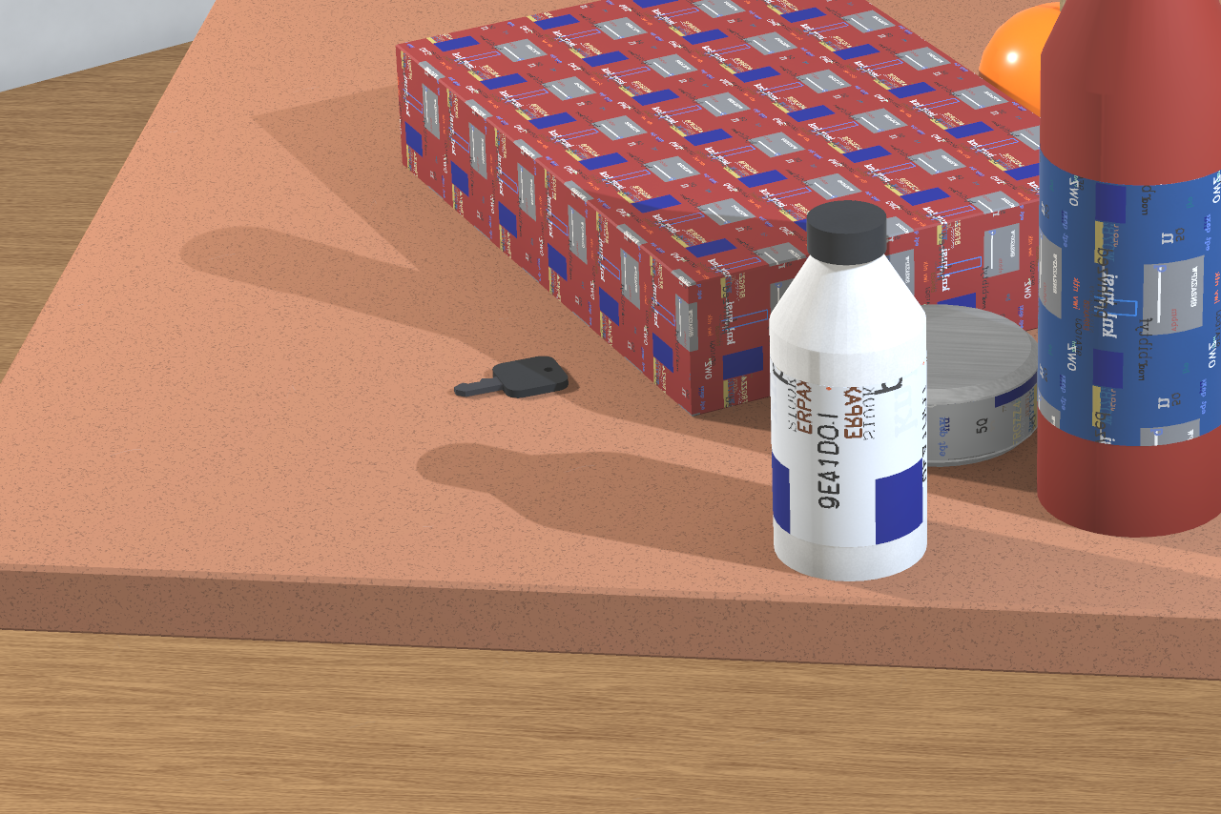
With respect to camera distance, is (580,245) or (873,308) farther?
(580,245)

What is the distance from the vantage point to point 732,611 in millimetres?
1815

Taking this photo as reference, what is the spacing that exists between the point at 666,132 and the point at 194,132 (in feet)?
0.907

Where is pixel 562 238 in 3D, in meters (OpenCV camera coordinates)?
(-0.021, -0.072, 2.026)

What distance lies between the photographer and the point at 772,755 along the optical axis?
3.517 meters

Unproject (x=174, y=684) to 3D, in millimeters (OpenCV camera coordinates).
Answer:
(-335, 213, 3638)

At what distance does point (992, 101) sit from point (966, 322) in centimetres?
17.0

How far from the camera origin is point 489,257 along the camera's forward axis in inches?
82.21

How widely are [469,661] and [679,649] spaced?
1.838 metres

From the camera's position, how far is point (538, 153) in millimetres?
2038

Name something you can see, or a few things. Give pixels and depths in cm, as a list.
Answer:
- key [520, 378]: 197.3 cm
- box [720, 167]: 201.9 cm

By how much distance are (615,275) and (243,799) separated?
1566mm

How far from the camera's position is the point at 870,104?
2073 mm

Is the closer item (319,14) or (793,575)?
(793,575)

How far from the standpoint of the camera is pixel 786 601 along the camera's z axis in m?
1.809

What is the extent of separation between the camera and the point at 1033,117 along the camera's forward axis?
2.055 metres

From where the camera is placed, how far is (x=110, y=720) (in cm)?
359.4

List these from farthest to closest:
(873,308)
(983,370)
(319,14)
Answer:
(319,14) > (983,370) > (873,308)
